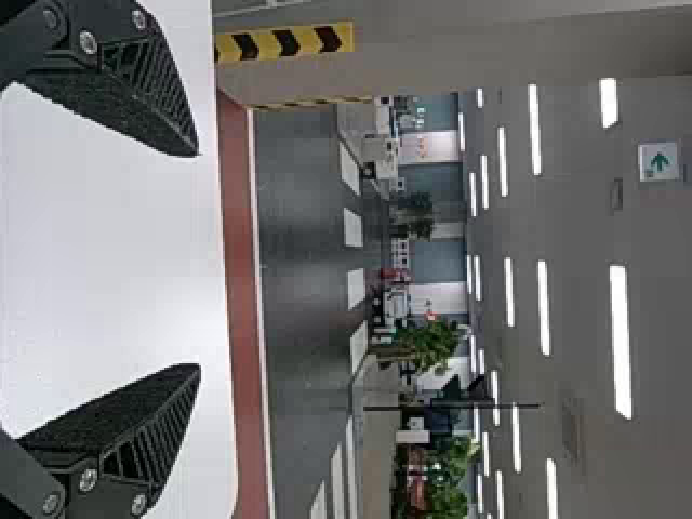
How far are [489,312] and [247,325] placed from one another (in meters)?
7.957

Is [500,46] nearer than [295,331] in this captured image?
Yes

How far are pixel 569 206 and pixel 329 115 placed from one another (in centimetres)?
312.1

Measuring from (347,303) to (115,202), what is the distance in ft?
20.045

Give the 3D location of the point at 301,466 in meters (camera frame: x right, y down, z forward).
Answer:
(-0.356, 1.689, 3.864)

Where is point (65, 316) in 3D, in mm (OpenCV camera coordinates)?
(-195, 40, 341)

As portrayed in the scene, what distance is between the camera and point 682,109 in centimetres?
269.6

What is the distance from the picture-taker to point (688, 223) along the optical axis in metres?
2.697

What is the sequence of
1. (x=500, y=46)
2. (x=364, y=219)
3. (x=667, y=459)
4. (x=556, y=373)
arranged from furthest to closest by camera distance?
(x=364, y=219), (x=556, y=373), (x=667, y=459), (x=500, y=46)

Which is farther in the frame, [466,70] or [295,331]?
[295,331]

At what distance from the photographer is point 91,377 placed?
1.184ft

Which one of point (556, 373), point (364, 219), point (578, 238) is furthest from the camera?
point (364, 219)

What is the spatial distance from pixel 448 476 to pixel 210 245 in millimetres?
12078

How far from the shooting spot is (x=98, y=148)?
38.2cm

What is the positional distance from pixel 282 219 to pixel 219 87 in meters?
1.336

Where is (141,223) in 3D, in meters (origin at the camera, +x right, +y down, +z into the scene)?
(-0.182, -0.032, 0.433)

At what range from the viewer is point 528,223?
22.333ft

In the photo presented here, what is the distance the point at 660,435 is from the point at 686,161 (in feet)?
6.331

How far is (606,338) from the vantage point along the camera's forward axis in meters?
4.106

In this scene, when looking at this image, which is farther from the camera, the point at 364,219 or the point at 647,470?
the point at 364,219

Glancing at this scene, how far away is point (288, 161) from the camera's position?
3.984 m

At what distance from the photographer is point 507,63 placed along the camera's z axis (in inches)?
92.60

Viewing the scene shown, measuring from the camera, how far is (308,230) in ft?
14.887
